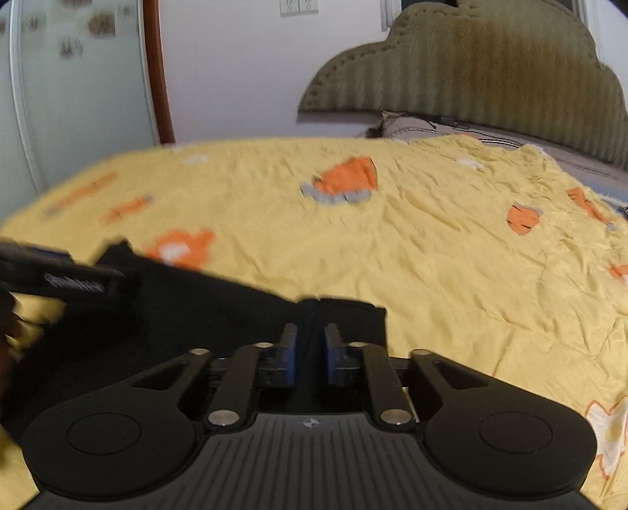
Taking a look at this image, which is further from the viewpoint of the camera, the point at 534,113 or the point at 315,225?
the point at 534,113

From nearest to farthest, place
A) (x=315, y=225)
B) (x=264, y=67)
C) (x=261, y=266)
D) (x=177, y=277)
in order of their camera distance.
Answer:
(x=177, y=277) → (x=261, y=266) → (x=315, y=225) → (x=264, y=67)

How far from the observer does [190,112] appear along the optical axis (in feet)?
4.254

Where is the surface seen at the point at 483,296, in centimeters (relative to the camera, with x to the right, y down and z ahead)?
(14.0, 2.5, 21.0)

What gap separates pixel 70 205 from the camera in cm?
45.2

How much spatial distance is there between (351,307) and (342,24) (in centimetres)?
132.5

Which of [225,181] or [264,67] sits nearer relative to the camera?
[225,181]

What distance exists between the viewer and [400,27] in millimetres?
877

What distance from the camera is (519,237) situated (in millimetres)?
275

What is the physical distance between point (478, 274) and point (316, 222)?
173 mm

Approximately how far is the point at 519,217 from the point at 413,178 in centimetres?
17.1

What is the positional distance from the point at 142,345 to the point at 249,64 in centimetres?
139.4

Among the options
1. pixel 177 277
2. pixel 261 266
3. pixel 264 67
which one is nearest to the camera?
pixel 177 277

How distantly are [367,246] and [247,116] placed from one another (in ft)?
4.211

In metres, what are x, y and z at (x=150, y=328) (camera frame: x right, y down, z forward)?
(-0.102, 0.040, 0.164)

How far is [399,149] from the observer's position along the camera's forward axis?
0.551 m

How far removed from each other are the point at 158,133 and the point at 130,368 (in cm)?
161.2

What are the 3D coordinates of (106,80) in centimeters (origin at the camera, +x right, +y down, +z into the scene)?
(-91.6, -83.0, 86.9)

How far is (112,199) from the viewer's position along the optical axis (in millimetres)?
440

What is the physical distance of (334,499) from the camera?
36mm

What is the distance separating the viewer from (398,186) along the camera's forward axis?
0.383 m

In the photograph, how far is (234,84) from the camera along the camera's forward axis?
118.7 cm

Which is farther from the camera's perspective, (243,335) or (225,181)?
(225,181)
